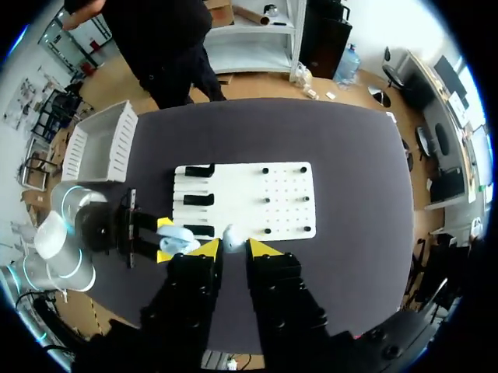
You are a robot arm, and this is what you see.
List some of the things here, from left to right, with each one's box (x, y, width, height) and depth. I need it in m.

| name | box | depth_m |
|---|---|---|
| white pegboard | [173, 162, 143, 79] | 0.321 |
| black plastic clip | [184, 193, 31, 13] | 0.310 |
| black plastic clip | [184, 225, 31, 12] | 0.287 |
| black plastic clip | [185, 163, 30, 15] | 0.324 |
| white metal shelf | [205, 42, 87, 32] | 1.239 |
| blue water jug | [333, 44, 28, 41] | 1.113 |

